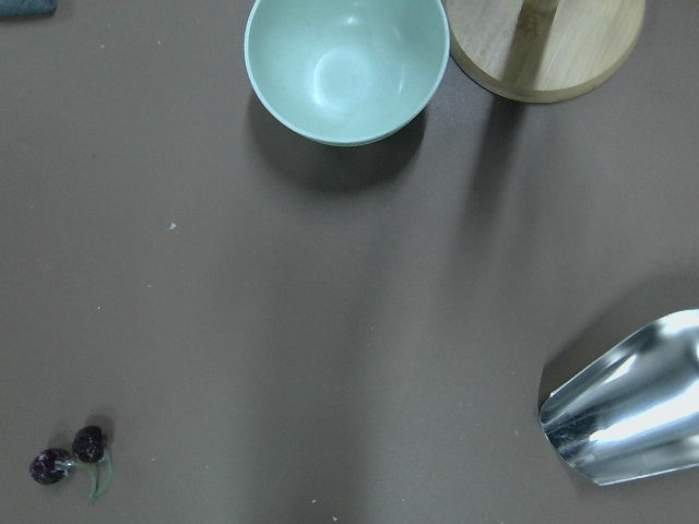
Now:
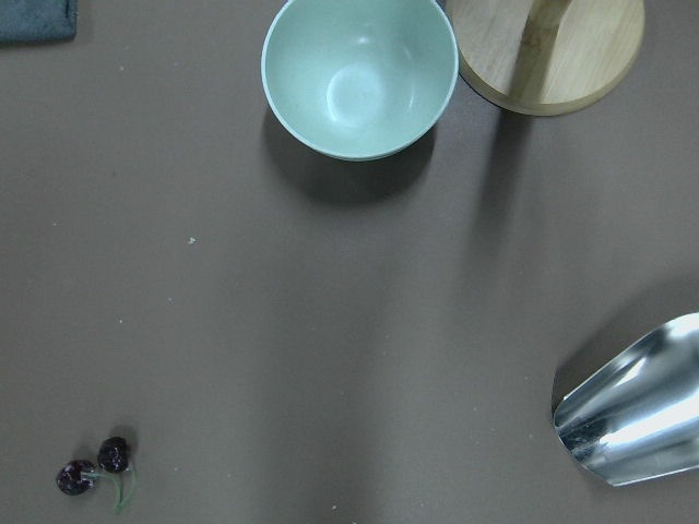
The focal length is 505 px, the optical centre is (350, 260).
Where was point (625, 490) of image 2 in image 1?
[611, 490]
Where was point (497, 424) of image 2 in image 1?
[482, 419]
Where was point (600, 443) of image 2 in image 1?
[587, 441]
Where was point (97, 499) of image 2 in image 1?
[72, 488]
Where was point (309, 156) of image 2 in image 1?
[294, 140]
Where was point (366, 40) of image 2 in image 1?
[355, 21]
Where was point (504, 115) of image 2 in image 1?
[496, 101]
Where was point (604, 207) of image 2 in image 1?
[598, 199]
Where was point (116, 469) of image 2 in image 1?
[91, 459]
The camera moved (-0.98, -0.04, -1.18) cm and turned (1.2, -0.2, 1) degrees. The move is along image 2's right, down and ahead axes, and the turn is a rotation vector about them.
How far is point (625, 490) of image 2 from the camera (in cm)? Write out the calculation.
Same point in image 1: (611, 490)
Lens distortion: small
Without the rotation = (611, 490) rotated by (-1.2, 0.2, -1) degrees = (620, 499)
Parallax in y = 499 − 490 = 9 px, too small to triangulate
Depth by eye ≈ 36.2 cm
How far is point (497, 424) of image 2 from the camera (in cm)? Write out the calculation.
Same point in image 1: (482, 419)
Lens distortion: small
Without the rotation = (482, 419) rotated by (-1.2, 0.2, -1) degrees = (488, 428)
Parallax in x = 488 − 497 = -9 px, too small to triangulate
Depth by eye ≈ 37.2 cm
